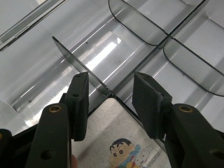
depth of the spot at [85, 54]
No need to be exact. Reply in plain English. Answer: Close to 13 cm.
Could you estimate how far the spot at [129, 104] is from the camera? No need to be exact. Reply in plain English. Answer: About 12 cm from the camera.
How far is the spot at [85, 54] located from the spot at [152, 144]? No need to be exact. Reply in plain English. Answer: ~9 cm
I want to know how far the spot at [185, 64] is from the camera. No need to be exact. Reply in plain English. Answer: It's about 13 cm away.
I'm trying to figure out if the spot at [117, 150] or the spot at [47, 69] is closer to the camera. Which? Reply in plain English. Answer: The spot at [117, 150] is the nearer one.
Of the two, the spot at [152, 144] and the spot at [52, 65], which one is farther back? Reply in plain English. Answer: the spot at [52, 65]
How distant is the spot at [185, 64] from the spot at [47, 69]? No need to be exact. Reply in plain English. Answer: Looks like 12 cm.
